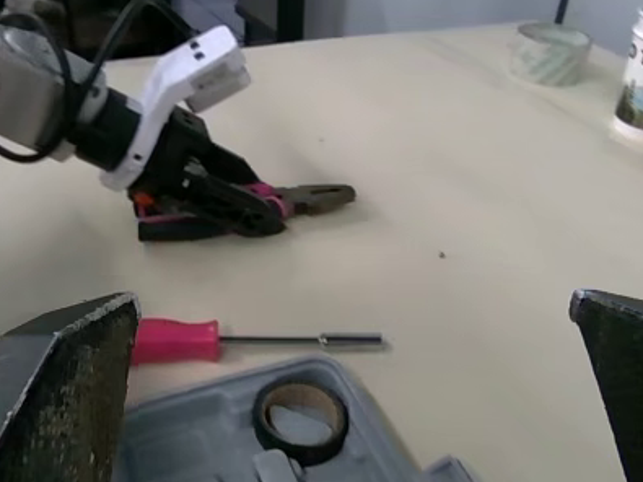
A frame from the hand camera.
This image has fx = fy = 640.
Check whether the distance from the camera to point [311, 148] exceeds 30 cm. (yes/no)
Yes
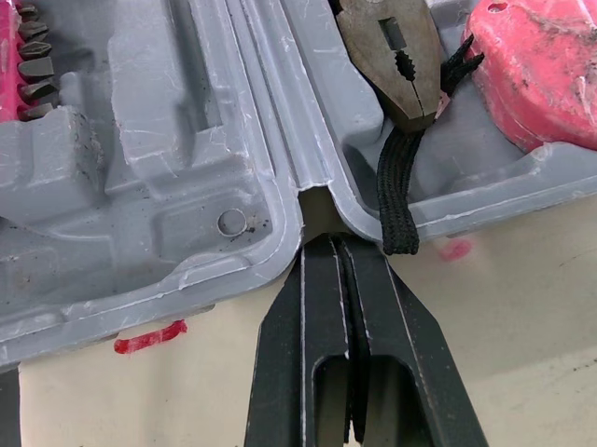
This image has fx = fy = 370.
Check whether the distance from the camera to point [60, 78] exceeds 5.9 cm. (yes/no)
Yes
